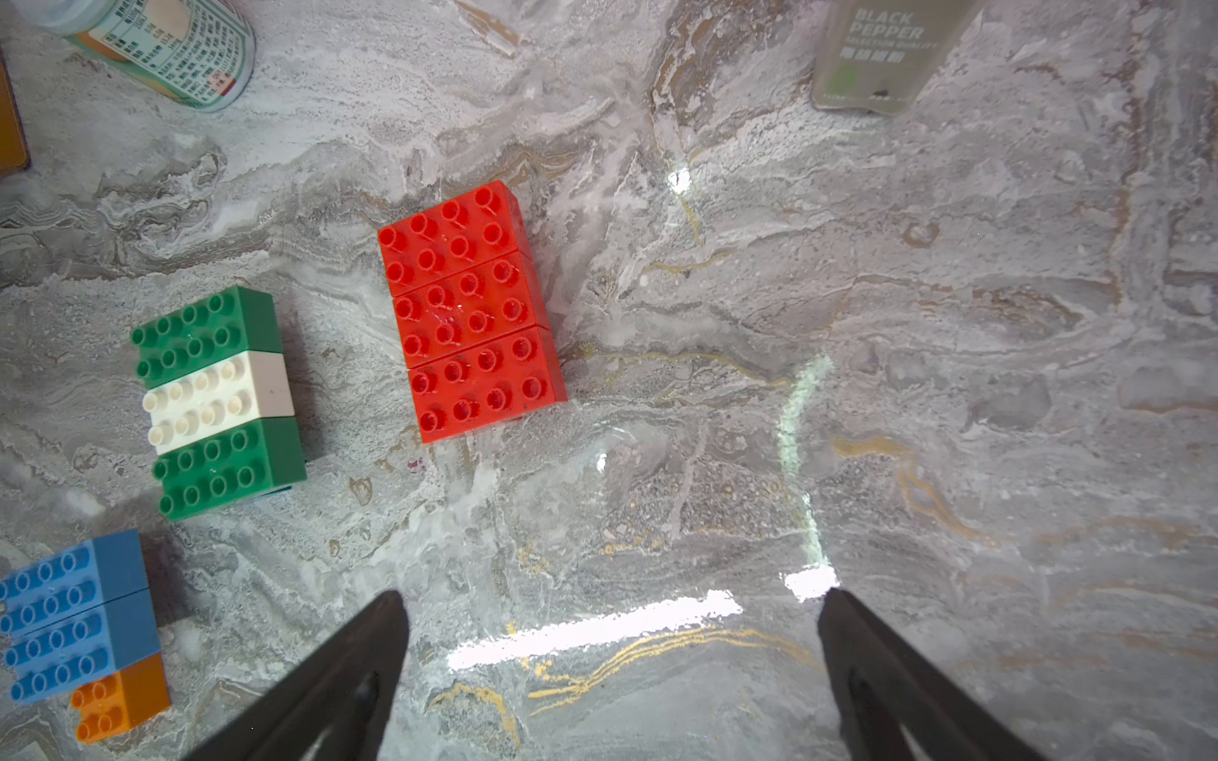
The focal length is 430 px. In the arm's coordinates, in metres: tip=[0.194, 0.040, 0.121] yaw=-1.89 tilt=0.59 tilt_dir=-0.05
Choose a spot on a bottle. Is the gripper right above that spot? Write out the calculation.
Bottle: pixel (179, 43)
Where the gripper would land: (654, 510)
Error right in the picture ≈ -0.251 m
Error up in the picture ≈ 0.229 m
Picture right, in the arm's axes = (cos(yaw), sin(yaw)) = (cos(-1.89), sin(-1.89)) = (-0.314, -0.949)
Picture up, in the arm's axes = (-sin(yaw), cos(yaw)) = (0.949, -0.314)
Move = error right * picture right + error up * picture up = -0.251 * (-0.314, -0.949) + 0.229 * (0.949, -0.314) = (0.296, 0.166) m
New position = tip + move = (0.194, 0.040) + (0.296, 0.166) = (0.490, 0.206) m
Distance to move = sqrt(0.296^2 + 0.166^2) = 0.339 m
Lined up (within 0.02 m)? 0.339 >= 0.02, so no
